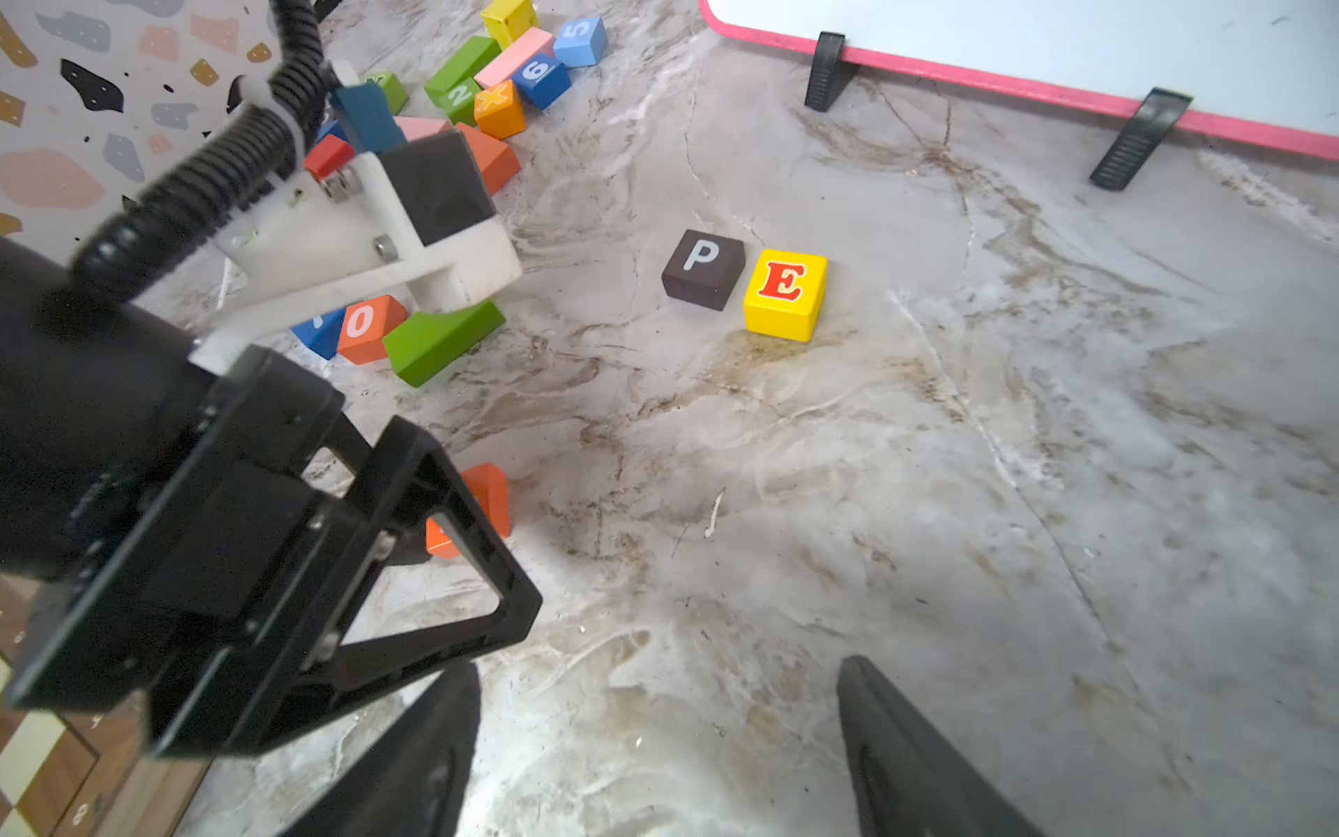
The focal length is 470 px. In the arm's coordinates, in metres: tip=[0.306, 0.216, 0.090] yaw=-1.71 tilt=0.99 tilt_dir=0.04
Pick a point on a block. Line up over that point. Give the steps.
Block: pixel (704, 268)
Going straight down, the gripper lands at: (721, 689)
Error right in the picture ~ 0.003 m
Error up in the picture ~ 0.158 m
Picture right, in the arm's axes = (cos(yaw), sin(yaw)) = (cos(-1.71), sin(-1.71)) = (-0.139, -0.990)
Picture up, in the arm's axes = (-sin(yaw), cos(yaw)) = (0.990, -0.139)
Move = error right * picture right + error up * picture up = 0.003 * (-0.139, -0.990) + 0.158 * (0.990, -0.139) = (0.156, -0.025) m
Goal = tip + move = (0.306, 0.216) + (0.156, -0.025) = (0.462, 0.191) m
Distance to move = sqrt(0.156**2 + (-0.025)**2) = 0.158 m
Already lined up (within 0.02 m)? 0.158 >= 0.02, so no
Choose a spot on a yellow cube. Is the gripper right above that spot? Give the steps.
Yellow cube: pixel (783, 300)
Going straight down, the gripper lands at: (721, 689)
Error right in the picture ~ 0.036 m
Error up in the picture ~ 0.130 m
Picture right, in the arm's axes = (cos(yaw), sin(yaw)) = (cos(-1.71), sin(-1.71)) = (-0.139, -0.990)
Picture up, in the arm's axes = (-sin(yaw), cos(yaw)) = (0.990, -0.139)
Move = error right * picture right + error up * picture up = 0.036 * (-0.139, -0.990) + 0.130 * (0.990, -0.139) = (0.124, -0.054) m
Goal = tip + move = (0.306, 0.216) + (0.124, -0.054) = (0.430, 0.162) m
Distance to move = sqrt(0.124**2 + (-0.054)**2) = 0.135 m
Lined up (within 0.02 m)? 0.135 >= 0.02, so no
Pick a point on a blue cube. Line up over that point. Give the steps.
Blue cube: pixel (579, 47)
Going straight down, the gripper lands at: (721, 689)
Error right in the picture ~ -0.076 m
Error up in the picture ~ 0.368 m
Picture right, in the arm's axes = (cos(yaw), sin(yaw)) = (cos(-1.71), sin(-1.71)) = (-0.139, -0.990)
Picture up, in the arm's axes = (-sin(yaw), cos(yaw)) = (0.990, -0.139)
Move = error right * picture right + error up * picture up = -0.076 * (-0.139, -0.990) + 0.368 * (0.990, -0.139) = (0.375, 0.024) m
Goal = tip + move = (0.306, 0.216) + (0.375, 0.024) = (0.681, 0.240) m
Distance to move = sqrt(0.375**2 + 0.024**2) = 0.376 m
Already lined up (within 0.02 m)? 0.376 >= 0.02, so no
